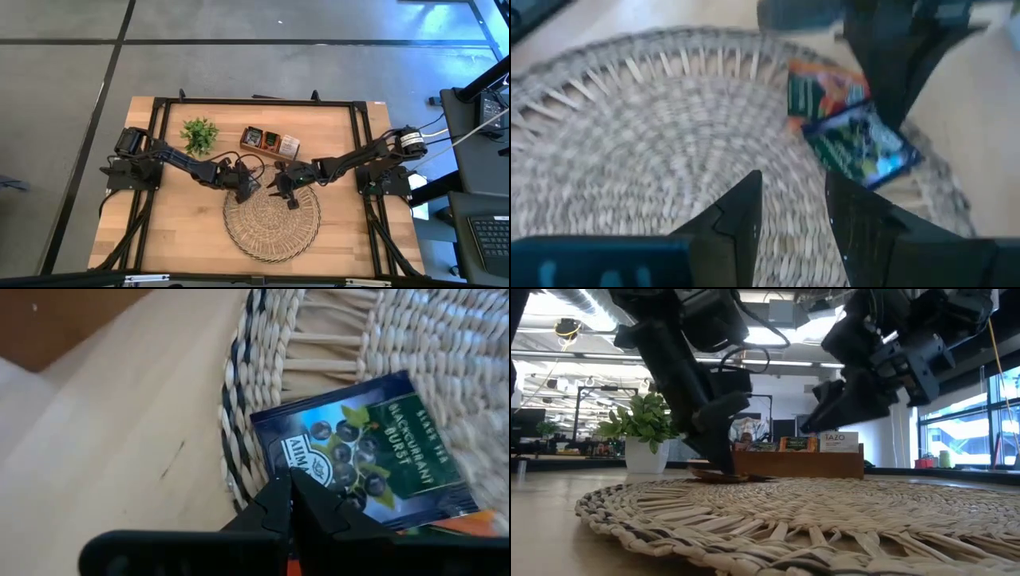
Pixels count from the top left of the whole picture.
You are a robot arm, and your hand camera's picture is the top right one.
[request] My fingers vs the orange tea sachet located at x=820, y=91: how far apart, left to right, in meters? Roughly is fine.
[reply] 0.04 m to the right
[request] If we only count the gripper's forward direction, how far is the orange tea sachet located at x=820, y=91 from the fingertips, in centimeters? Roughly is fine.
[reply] 12 cm
